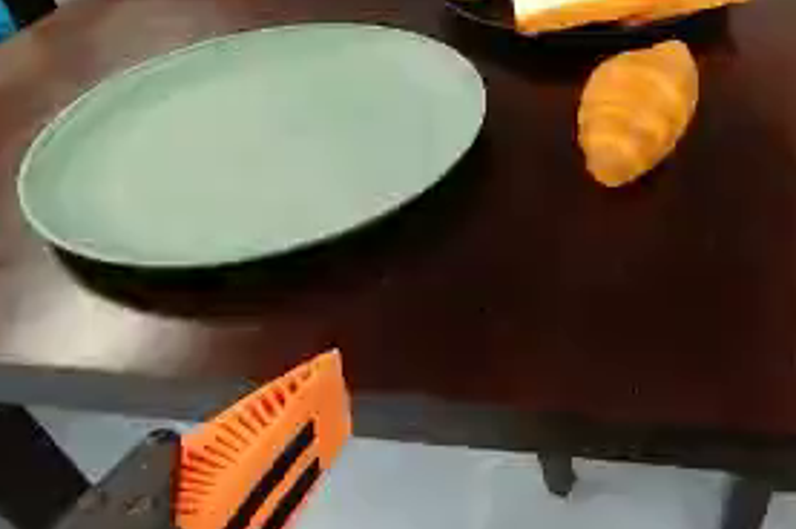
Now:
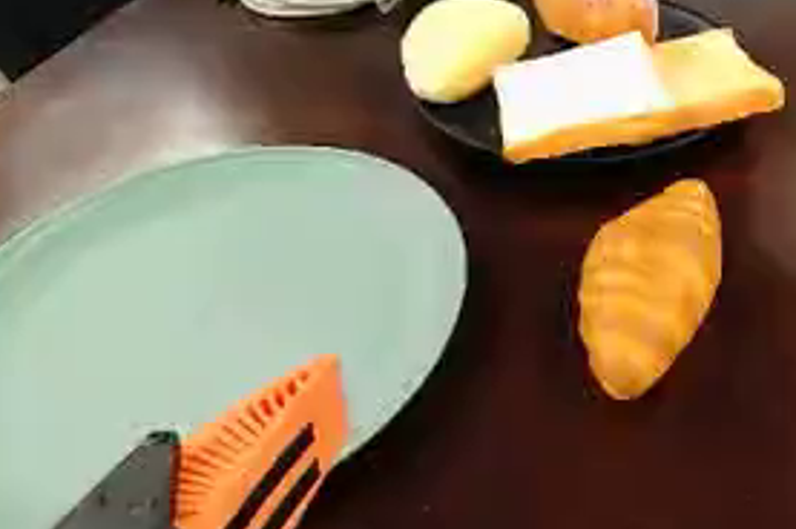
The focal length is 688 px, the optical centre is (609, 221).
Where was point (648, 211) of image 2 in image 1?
[635, 56]
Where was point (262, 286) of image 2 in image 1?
[316, 119]
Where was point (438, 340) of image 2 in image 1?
[463, 144]
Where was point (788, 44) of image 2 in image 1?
out of view
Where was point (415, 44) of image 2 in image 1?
out of view
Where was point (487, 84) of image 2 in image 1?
out of view
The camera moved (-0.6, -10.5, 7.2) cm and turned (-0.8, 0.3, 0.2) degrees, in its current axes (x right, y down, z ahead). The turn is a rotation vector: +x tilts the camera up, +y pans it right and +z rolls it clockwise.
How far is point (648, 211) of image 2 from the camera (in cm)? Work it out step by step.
Same point in image 1: (635, 56)
Lens distortion: small
With the camera's turn undone = (635, 56) rotated by (0.8, -0.3, -0.2) degrees = (631, 46)
Shift in y = 46 − 211 = -165 px
Pixels from centre = 46 − 221 = -175 px
Depth = (focal length × move down − pixels from centre × move ahead) / shift = (688 × (-10.5) − (-175) × 7.2) / (-165) = (-7224 − (-1260)) / (-165) = -5964 / (-165) = 36.1 cm
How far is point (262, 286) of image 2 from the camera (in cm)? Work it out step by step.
Same point in image 1: (316, 119)
Lens distortion: small
With the camera's turn undone = (316, 119) rotated by (0.8, -0.3, -0.2) degrees = (311, 110)
Shift in y = 110 − 286 = -176 px
Pixels from centre = 110 − 221 = -111 px
Depth = (focal length × move down − pixels from centre × move ahead) / shift = (688 × (-10.5) − (-111) × 7.2) / (-176) = (-7224 − (-799.2)) / (-176) = -6424.8 / (-176) = 36.5 cm
